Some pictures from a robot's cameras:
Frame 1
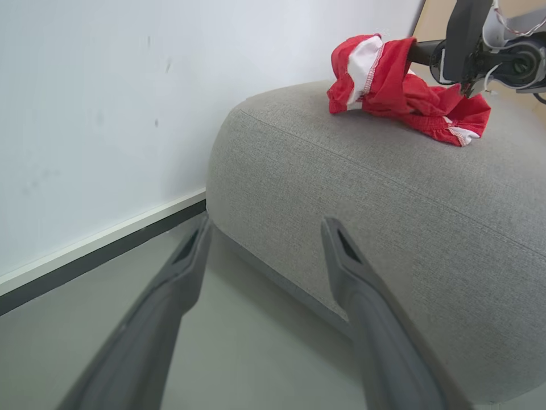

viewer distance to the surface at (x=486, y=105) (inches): 14.5
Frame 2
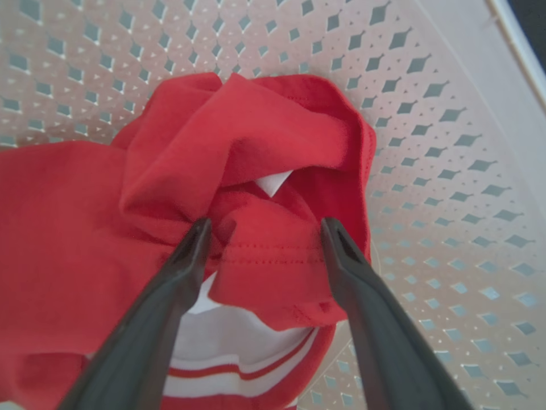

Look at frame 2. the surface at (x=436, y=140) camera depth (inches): 5.1
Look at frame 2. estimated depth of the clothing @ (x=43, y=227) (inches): 4.2
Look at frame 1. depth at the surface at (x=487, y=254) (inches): 11.3
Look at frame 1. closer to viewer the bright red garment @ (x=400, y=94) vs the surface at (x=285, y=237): bright red garment @ (x=400, y=94)
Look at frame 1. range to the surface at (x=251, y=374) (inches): 16.2
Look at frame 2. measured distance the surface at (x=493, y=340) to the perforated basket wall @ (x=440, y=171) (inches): 3.2
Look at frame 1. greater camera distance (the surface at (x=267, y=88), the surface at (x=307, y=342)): surface at (x=267, y=88)
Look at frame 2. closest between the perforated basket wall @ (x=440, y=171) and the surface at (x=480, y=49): surface at (x=480, y=49)
